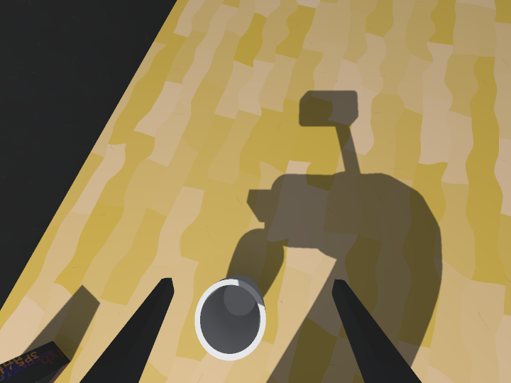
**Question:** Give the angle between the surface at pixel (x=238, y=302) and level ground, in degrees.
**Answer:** About 0°

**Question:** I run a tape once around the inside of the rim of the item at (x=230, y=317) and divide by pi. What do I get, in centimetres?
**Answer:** About 4.3 centimeters

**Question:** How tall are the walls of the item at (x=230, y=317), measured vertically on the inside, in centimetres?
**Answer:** About 5.7 centimeters

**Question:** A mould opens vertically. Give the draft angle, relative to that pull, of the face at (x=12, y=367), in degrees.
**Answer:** About 0°

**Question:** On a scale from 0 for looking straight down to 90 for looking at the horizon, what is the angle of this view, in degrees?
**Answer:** About 16°

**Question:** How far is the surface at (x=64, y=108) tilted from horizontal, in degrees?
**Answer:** About 90°

